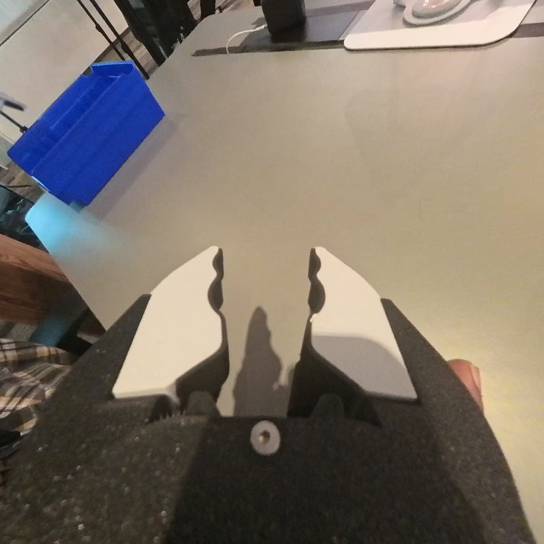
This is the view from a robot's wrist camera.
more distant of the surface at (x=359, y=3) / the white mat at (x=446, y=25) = surface at (x=359, y=3)
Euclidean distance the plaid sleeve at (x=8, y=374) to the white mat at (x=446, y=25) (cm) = 77.8
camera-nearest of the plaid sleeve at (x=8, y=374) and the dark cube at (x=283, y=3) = plaid sleeve
